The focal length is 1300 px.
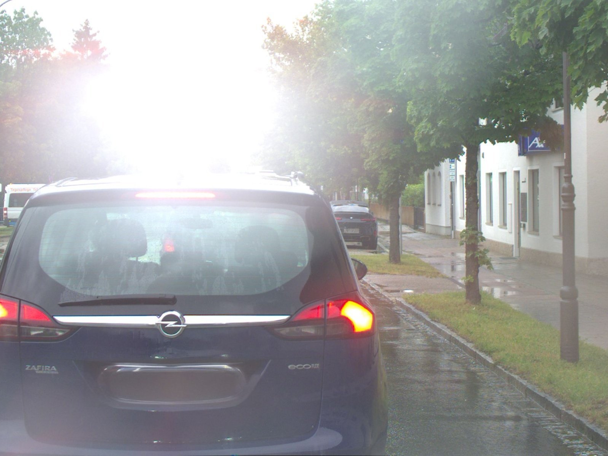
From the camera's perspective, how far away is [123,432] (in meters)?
4.97

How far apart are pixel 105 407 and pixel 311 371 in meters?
0.81

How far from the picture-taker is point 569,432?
28.9 ft

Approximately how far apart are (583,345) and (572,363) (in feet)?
6.89

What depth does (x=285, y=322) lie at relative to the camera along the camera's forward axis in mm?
5108

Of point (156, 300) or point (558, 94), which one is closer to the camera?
point (156, 300)

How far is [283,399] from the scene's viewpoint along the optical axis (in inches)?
199

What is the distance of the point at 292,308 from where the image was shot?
199 inches

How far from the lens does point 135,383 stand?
16.6ft

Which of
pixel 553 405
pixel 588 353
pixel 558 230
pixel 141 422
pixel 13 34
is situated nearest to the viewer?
pixel 141 422

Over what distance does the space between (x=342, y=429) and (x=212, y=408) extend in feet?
1.67

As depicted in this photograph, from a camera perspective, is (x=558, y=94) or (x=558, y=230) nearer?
(x=558, y=94)

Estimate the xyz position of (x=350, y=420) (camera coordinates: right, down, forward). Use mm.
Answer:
(182, 742, 5059)

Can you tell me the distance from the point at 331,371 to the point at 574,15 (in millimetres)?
4440

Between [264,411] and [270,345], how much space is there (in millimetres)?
251

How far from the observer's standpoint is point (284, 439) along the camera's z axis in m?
5.08

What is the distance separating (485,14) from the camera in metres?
17.3

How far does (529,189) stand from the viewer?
35.8 meters

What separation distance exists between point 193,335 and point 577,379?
239 inches

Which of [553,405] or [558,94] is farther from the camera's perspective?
[558,94]

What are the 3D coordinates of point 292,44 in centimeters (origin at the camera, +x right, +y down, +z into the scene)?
(-52, -798, 5694)

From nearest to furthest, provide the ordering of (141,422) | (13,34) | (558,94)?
1. (141,422)
2. (558,94)
3. (13,34)

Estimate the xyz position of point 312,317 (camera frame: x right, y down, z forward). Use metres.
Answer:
(0.03, 0.34, 5.03)
